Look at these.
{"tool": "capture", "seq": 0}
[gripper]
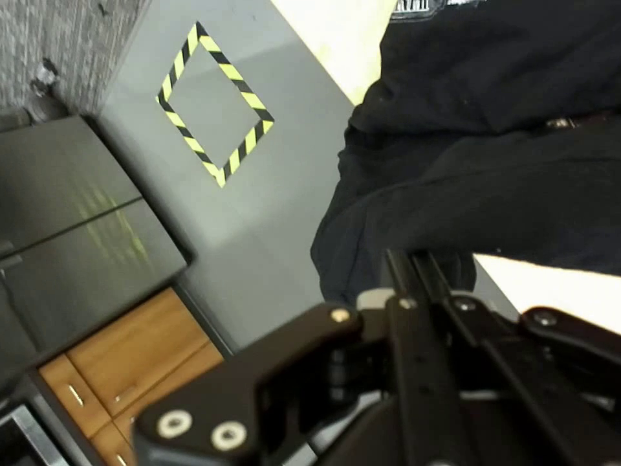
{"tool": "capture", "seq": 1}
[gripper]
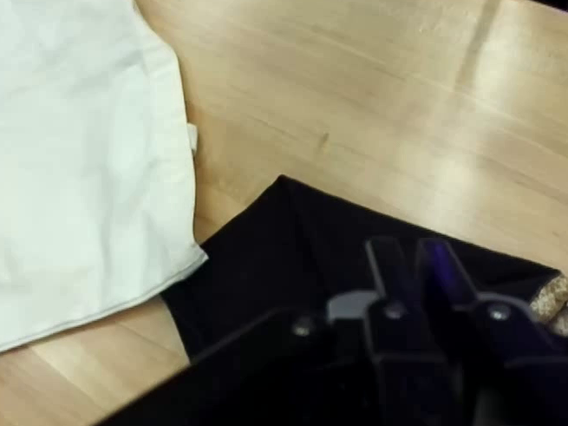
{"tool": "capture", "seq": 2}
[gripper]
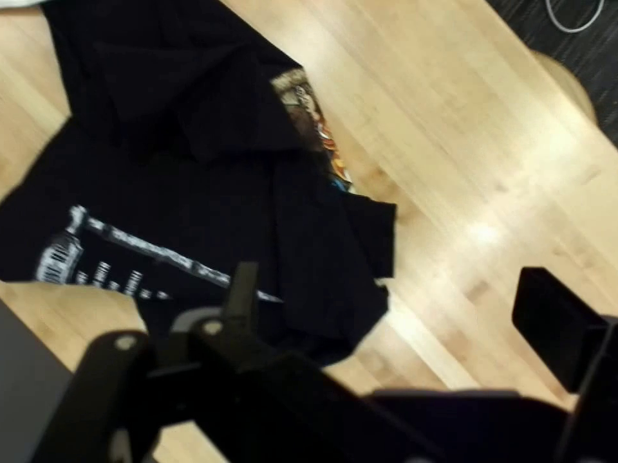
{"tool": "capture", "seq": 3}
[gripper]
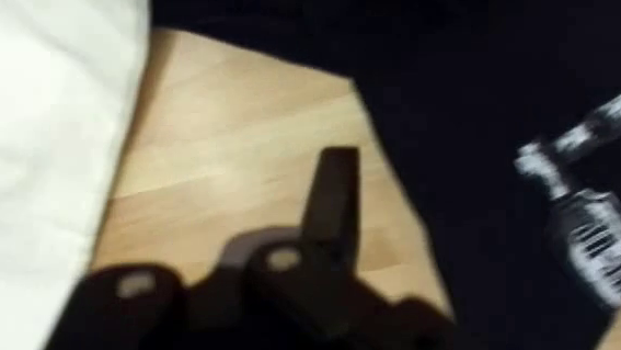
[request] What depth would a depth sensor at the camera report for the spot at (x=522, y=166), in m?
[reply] 0.35
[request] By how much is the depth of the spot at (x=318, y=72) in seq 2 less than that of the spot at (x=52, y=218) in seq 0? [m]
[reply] 1.51
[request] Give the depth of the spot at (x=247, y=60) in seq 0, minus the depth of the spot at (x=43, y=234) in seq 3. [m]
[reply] 1.10
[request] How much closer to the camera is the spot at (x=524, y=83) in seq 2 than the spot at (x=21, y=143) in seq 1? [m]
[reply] 0.11
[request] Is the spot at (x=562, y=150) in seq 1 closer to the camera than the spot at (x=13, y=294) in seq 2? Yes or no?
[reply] Yes.
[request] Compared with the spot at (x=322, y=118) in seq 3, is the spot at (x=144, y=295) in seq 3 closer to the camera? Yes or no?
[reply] Yes.
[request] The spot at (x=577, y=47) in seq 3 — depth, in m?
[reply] 0.32
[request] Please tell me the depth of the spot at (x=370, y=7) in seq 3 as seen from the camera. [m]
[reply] 0.38
